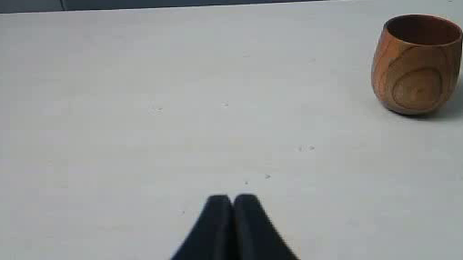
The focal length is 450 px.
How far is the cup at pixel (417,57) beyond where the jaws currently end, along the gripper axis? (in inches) Still 10.7 inches.
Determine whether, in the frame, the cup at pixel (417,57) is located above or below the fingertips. The cup at pixel (417,57) appears above the fingertips in the frame.
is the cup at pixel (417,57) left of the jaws No.
